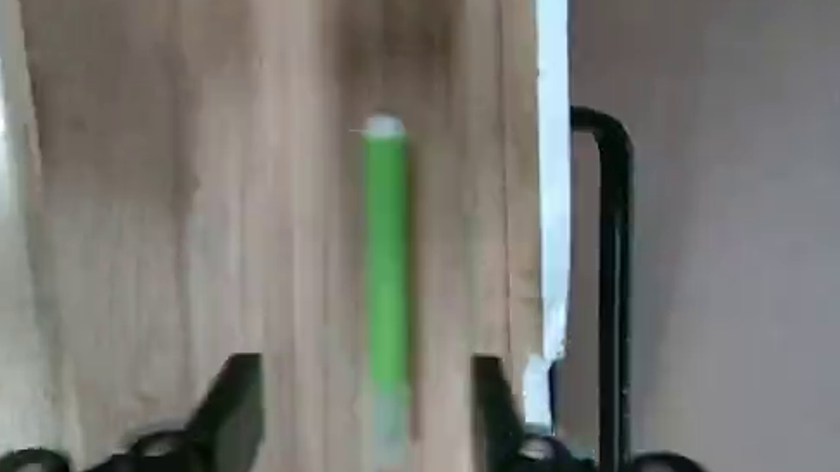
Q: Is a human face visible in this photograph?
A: No, none is visible.
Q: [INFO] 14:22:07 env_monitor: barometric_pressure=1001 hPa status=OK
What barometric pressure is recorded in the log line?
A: The recorded barometric pressure is 1001 hPa.
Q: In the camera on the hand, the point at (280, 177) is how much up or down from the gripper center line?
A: 3.8 cm up
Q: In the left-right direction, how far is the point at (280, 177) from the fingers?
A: 3.6 cm left
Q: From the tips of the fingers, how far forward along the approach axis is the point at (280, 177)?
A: 8.0 cm
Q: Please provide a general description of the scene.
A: A slender green object with a white end lies on a wood-grain surface, with the dark fingers of a gripper at the lower edge. To the right are a pale strip, a black handle and a plain greyish-brown area. The picture is somewhat blurred.
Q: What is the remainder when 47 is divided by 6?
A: The remainder is 5.
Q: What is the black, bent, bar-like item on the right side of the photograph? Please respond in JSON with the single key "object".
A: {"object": "handle"}
